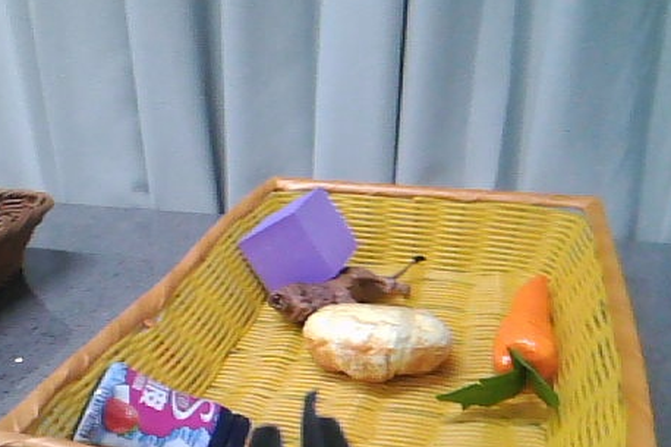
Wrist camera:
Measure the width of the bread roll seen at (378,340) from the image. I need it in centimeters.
~5 centimeters
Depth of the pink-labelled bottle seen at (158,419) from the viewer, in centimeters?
~35 centimeters
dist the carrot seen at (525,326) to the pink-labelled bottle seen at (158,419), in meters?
~0.25 meters
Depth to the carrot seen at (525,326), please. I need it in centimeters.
~46 centimeters
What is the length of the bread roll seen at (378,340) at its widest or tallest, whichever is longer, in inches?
~4 inches
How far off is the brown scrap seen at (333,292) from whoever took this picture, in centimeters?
~53 centimeters
